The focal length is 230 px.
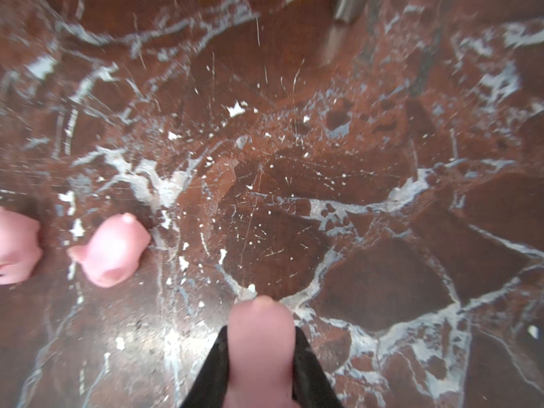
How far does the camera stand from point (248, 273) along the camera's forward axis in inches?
6.30

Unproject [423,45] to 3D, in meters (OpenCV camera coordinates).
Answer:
(0.110, -0.109, 0.176)

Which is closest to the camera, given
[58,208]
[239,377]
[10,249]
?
[239,377]

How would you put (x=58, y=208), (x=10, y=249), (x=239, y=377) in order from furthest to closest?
(x=58, y=208) > (x=10, y=249) > (x=239, y=377)

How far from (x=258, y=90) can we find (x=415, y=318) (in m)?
0.184

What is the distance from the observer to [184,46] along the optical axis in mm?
173

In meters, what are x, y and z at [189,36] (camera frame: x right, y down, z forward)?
(-0.063, -0.121, 0.174)

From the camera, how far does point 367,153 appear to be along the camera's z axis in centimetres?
16.9

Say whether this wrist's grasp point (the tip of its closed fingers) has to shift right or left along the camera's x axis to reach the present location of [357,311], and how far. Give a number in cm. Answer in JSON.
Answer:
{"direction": "right", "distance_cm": 6.5}

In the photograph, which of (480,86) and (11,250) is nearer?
(11,250)

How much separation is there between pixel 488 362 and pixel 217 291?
184mm

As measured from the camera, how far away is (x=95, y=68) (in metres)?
0.170

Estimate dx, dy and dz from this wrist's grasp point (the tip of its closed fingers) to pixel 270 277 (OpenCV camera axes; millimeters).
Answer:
(5, -3, 66)

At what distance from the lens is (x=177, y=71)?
17.1 cm

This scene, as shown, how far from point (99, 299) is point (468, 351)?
0.833 ft

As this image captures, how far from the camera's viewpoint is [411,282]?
162mm

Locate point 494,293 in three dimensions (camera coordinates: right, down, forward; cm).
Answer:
(14.8, 5.6, 16.3)

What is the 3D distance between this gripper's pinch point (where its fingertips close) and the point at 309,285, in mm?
74

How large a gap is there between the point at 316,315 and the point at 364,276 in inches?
1.63

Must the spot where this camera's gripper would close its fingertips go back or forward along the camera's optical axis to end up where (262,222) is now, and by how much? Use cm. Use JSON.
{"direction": "forward", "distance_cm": 6.9}

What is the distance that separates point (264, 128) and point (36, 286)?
0.647ft

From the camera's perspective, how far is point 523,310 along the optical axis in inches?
6.38

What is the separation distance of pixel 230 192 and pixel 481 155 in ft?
0.582

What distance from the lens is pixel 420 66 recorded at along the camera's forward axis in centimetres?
17.5

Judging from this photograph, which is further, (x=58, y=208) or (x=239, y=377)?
(x=58, y=208)

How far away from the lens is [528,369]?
0.522ft
